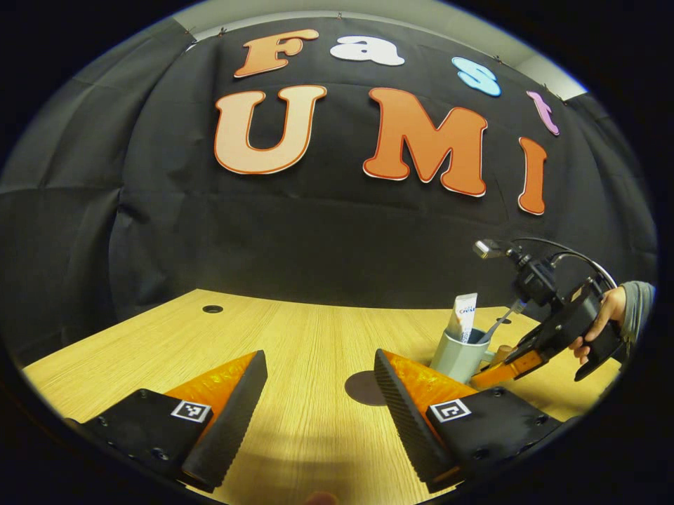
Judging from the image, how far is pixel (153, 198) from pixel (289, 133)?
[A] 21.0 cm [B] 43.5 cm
B
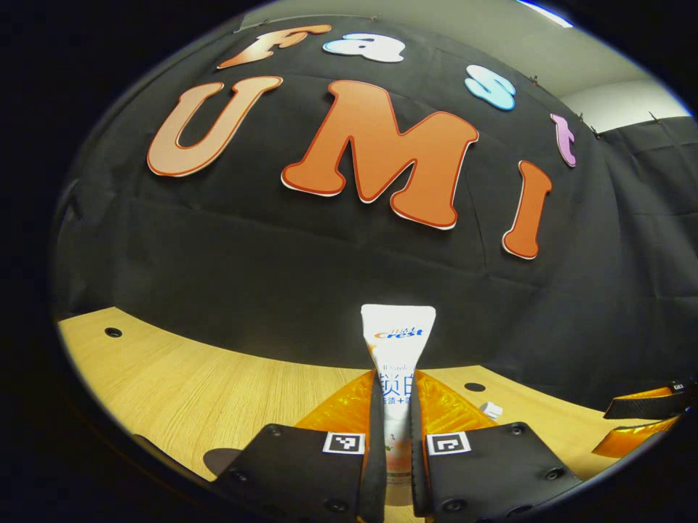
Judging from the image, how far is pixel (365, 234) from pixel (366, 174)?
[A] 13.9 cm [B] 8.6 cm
A
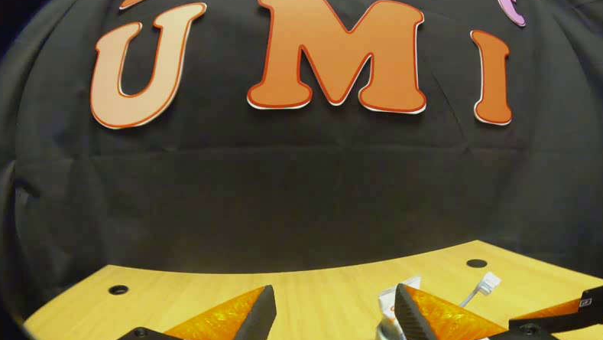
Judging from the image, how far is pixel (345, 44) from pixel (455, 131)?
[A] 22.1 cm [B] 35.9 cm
B
